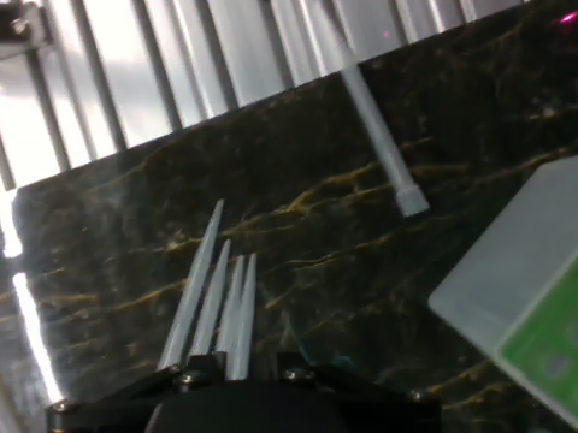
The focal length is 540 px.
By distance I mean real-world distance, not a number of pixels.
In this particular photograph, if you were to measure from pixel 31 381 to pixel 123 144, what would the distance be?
0.170 metres

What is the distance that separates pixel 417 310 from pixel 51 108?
0.274 m

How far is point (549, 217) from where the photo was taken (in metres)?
0.285

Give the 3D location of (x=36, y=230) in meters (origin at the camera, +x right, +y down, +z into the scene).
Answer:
(-0.168, 0.009, 0.354)

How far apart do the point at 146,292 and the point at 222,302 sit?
51 mm

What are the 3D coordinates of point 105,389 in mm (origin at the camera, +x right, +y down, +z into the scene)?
(-122, 115, 356)

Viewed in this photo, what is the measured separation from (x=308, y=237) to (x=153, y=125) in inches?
4.96

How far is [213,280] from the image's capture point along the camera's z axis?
1.163 feet

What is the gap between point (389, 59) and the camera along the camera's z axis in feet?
1.161

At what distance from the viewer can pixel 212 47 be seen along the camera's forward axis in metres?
0.353

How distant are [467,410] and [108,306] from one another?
242mm

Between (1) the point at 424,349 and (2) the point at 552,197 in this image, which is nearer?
(2) the point at 552,197

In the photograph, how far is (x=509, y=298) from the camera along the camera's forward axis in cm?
25.3

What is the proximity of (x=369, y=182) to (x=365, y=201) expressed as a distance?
1.3 cm

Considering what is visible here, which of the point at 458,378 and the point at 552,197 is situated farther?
the point at 458,378

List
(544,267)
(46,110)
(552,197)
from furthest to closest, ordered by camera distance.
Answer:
(46,110) → (552,197) → (544,267)

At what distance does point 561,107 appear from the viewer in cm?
35.5

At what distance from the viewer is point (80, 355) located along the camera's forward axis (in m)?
0.355

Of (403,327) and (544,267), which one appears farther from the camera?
(403,327)

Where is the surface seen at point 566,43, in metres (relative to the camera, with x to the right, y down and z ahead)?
(0.174, -0.109, 0.354)

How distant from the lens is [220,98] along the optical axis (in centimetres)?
35.4

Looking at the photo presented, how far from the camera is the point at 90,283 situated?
0.355 m

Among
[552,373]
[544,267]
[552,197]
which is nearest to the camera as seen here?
[552,373]
